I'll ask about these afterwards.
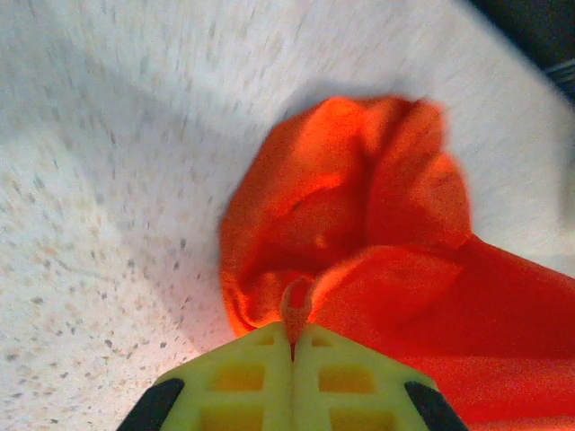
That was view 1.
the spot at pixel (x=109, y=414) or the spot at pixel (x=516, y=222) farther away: the spot at pixel (x=516, y=222)
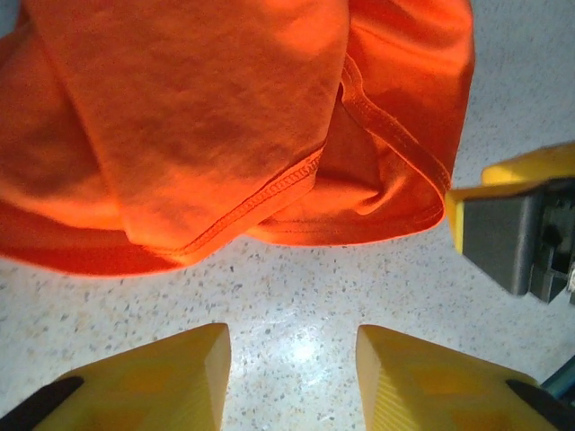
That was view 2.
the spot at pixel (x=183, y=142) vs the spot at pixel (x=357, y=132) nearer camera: the spot at pixel (x=183, y=142)
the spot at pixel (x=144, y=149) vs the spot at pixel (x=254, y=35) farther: the spot at pixel (x=254, y=35)
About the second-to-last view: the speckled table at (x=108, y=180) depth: 6 inches
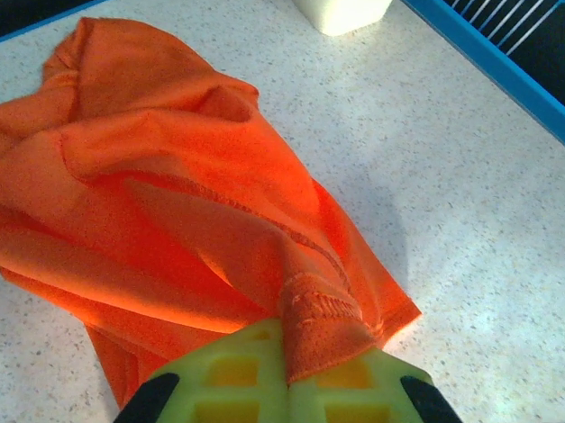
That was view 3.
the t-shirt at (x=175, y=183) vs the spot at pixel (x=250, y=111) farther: the spot at pixel (x=250, y=111)
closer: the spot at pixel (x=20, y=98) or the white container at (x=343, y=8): the spot at pixel (x=20, y=98)
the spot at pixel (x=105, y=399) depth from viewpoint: 11 inches
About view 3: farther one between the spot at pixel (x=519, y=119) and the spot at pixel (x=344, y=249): the spot at pixel (x=519, y=119)
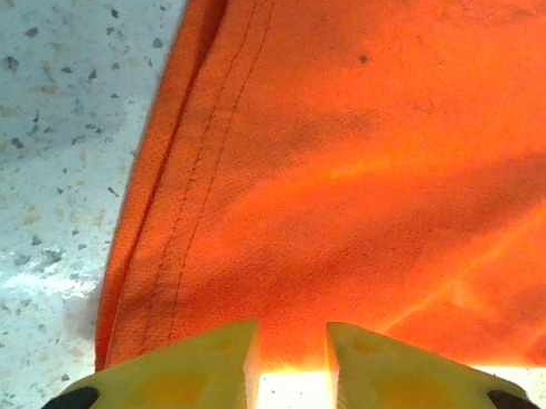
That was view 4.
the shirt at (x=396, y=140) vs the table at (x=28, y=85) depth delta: 2 inches
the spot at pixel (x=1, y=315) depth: 5 inches
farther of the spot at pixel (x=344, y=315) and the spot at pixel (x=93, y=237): the spot at pixel (x=344, y=315)
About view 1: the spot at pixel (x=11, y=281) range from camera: 6 inches
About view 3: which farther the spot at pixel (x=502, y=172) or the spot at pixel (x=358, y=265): the spot at pixel (x=502, y=172)
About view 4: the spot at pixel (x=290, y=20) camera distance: 5 inches
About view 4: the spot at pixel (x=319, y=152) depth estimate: 6 inches
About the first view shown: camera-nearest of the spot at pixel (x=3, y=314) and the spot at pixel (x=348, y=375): the spot at pixel (x=348, y=375)
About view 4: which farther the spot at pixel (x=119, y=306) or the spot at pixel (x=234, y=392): the spot at pixel (x=119, y=306)
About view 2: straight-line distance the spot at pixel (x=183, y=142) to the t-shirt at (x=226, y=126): 1 inch
